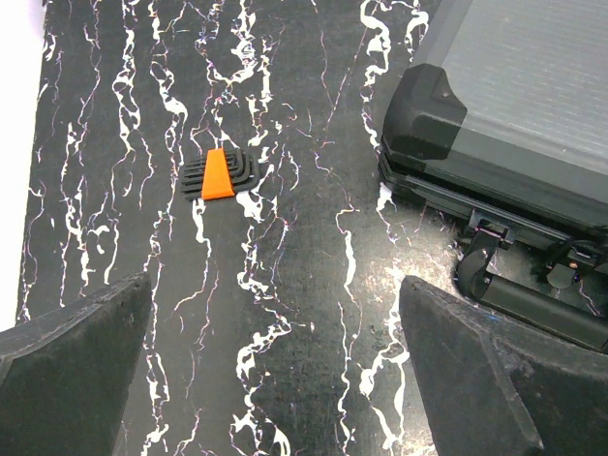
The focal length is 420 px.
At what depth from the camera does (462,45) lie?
11.04 inches

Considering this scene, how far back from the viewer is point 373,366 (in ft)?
1.152

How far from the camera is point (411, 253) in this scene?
368mm

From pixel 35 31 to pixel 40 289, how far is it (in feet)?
1.090

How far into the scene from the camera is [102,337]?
0.106 meters

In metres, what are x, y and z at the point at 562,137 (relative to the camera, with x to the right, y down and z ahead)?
(0.152, -0.053, 0.253)

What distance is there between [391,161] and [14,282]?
0.402m

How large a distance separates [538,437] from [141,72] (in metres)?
0.494

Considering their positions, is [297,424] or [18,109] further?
[18,109]

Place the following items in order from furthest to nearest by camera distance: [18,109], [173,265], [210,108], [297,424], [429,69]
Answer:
1. [18,109]
2. [210,108]
3. [173,265]
4. [297,424]
5. [429,69]

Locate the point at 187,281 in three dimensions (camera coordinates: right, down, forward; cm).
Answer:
(-11.2, 5.1, 39.4)

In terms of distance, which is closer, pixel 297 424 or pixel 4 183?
pixel 297 424

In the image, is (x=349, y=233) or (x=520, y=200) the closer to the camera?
(x=520, y=200)

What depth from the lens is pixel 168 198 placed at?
417 mm

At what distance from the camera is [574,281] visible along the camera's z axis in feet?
1.064

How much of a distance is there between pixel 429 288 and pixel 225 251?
0.951 feet

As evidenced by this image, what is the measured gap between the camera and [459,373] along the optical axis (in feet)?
0.337

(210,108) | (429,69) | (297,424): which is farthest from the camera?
(210,108)

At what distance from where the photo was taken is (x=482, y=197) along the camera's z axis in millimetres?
319

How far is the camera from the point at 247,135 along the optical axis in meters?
0.421

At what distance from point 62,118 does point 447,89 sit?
0.417 m

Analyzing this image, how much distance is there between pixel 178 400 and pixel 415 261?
244 mm

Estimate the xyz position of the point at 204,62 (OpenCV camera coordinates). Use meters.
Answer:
(-0.108, -0.180, 0.450)
